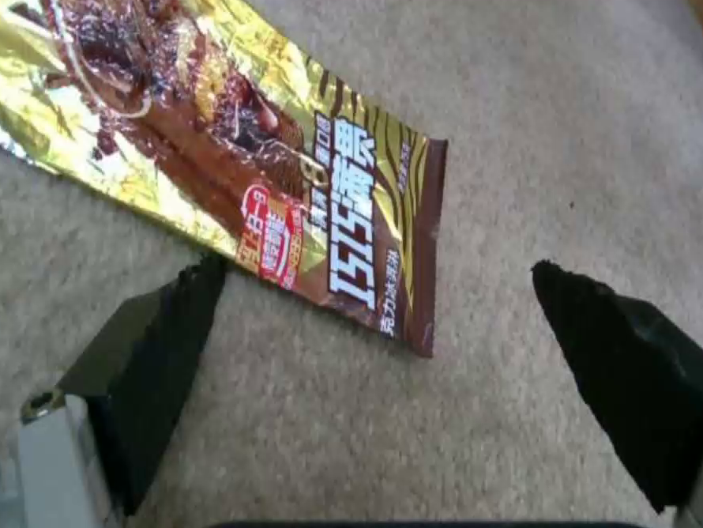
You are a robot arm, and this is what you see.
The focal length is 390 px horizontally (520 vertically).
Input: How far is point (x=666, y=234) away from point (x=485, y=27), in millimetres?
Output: 163
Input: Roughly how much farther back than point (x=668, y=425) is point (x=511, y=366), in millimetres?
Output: 78
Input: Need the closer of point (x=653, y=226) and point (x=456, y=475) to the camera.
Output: point (x=456, y=475)
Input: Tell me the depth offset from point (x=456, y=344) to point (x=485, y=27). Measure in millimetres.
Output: 90
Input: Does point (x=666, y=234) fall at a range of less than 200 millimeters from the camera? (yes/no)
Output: No
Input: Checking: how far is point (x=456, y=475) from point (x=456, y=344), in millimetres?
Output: 36
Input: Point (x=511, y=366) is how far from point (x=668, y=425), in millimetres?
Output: 78
